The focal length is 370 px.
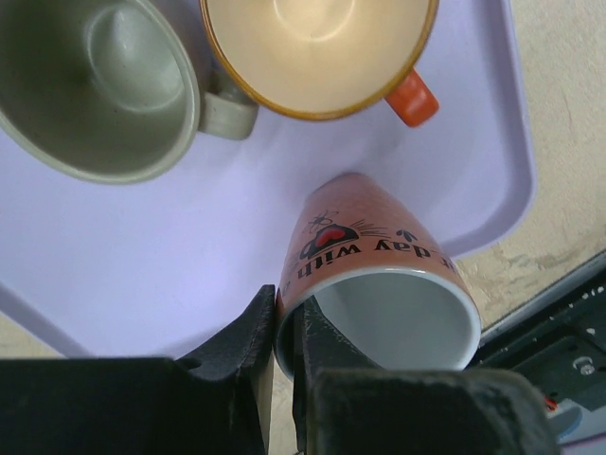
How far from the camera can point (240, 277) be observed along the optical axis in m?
0.224

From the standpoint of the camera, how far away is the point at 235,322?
0.333 ft

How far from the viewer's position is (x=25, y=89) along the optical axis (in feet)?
0.398

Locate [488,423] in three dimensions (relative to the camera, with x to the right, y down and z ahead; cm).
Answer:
(1.5, 1.6, 3.1)

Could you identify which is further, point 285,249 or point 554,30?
point 285,249

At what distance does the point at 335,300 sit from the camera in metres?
0.173

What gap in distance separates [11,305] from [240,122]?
209mm

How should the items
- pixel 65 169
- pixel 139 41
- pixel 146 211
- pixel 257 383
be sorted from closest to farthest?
pixel 257 383, pixel 65 169, pixel 139 41, pixel 146 211

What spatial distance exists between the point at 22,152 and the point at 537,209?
27.0 cm

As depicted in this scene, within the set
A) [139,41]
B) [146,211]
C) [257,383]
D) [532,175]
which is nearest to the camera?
[257,383]

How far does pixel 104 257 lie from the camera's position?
0.214 meters

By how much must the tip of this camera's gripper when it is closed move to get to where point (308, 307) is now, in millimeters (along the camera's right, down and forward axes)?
(8, -1, -35)

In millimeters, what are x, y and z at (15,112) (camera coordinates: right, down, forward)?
(-94, -38, 117)

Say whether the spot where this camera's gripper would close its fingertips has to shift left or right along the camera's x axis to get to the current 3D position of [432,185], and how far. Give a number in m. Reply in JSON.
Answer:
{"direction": "right", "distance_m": 0.073}

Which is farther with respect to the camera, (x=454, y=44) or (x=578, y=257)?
(x=578, y=257)

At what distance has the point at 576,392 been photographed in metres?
0.296

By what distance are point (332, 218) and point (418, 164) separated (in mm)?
74

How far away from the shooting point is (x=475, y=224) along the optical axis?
0.674 feet

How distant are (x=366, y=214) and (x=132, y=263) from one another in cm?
15.3

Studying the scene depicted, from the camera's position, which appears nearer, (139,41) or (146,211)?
(139,41)

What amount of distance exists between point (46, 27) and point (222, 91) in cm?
6.3

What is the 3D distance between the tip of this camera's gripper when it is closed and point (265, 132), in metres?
0.076

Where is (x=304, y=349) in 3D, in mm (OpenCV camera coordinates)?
(-1, 27, 83)

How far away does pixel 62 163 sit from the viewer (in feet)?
0.404

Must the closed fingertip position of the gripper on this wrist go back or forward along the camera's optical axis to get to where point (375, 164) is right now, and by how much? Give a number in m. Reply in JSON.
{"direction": "forward", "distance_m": 0.036}

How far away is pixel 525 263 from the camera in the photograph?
0.748 ft

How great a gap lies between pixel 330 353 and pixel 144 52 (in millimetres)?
139
